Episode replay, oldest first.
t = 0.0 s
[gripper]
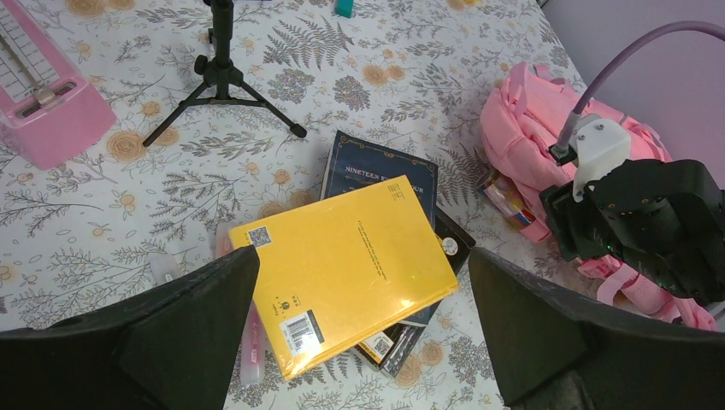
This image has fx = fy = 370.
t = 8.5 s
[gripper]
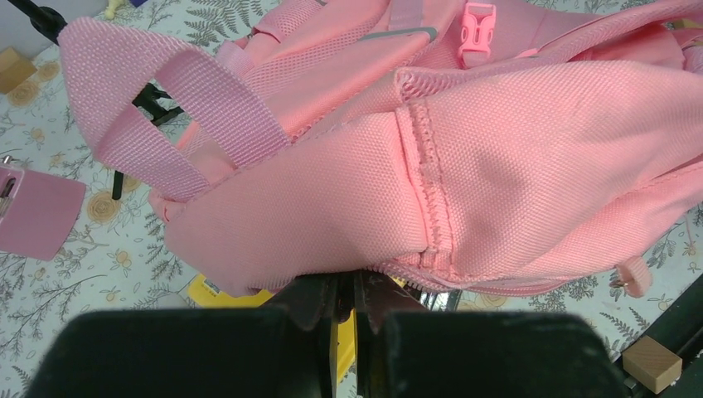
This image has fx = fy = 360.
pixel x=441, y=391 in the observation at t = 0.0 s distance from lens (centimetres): 44
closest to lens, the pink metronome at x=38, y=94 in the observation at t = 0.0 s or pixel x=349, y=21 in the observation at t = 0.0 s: pink metronome at x=38, y=94 in the observation at t = 0.0 s
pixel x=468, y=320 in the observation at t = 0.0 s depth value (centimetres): 49
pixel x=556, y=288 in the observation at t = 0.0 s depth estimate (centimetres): 10
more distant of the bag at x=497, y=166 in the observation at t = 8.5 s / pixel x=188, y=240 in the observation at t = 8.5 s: pixel x=188, y=240 in the observation at t = 8.5 s
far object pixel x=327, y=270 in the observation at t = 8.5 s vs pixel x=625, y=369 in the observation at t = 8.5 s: pixel x=625, y=369 in the observation at t = 8.5 s
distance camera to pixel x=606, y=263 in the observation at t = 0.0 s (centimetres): 49
